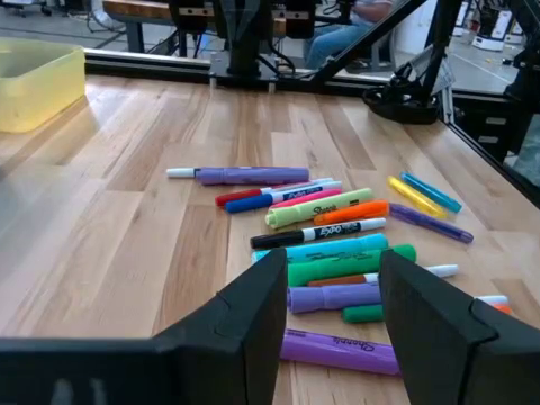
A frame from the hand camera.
If the purple marker near (208,174) drifted to the left in the image, would it gain clearance from the yellow marker near (425,204)?
Answer: yes
Would an arrow drawn from the gripper pointing toward the yellow marker near (425,204) aim to the left or right?
Answer: right
To drag the orange marker near (374,208) away from the centre of the photo, which way should it be pulled, left or right?
Answer: right
If the image is turned a quarter turn clockwise, does the orange marker near (374,208) end up higher or lower than the purple marker near (208,174)?
Answer: lower
